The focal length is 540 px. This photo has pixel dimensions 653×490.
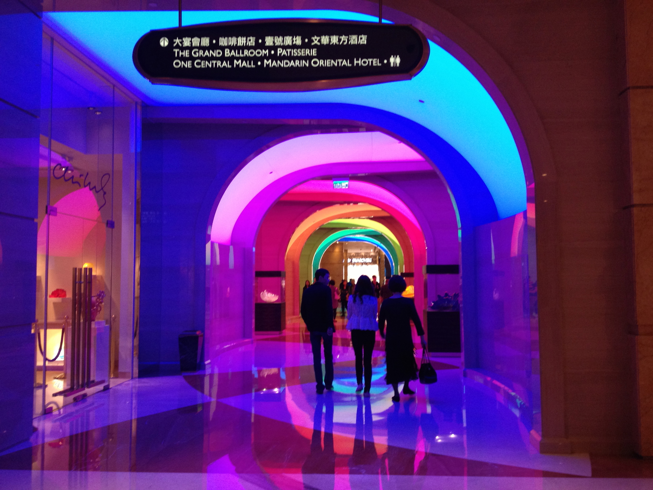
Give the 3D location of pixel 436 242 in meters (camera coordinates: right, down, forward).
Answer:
(2.35, -0.06, 11.57)

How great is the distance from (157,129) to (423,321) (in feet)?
24.6

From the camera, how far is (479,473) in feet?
11.8

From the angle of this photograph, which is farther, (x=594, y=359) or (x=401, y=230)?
(x=401, y=230)

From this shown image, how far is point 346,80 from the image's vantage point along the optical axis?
319 cm

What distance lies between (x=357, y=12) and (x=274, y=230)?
474 inches

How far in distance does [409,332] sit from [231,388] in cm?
240

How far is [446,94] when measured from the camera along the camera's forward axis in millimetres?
6777

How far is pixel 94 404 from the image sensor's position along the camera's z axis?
5.99 m

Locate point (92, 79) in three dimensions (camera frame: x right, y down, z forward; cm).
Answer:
(-294, -208, 680)

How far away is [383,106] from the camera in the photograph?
8125 millimetres

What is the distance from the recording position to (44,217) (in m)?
5.56

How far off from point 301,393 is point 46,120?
13.6ft

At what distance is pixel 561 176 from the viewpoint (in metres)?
4.25

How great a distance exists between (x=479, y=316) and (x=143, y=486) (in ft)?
18.5

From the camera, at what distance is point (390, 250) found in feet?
94.9

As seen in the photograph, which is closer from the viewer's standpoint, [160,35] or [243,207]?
[160,35]

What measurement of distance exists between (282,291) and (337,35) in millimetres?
12474

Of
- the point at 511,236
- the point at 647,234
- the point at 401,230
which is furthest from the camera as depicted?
the point at 401,230

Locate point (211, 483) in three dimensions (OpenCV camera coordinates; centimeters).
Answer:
(-73, 151, 342)

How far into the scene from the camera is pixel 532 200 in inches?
170

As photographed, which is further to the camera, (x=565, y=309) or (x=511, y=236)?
(x=511, y=236)

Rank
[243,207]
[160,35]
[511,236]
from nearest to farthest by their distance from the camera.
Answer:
[160,35] → [511,236] → [243,207]
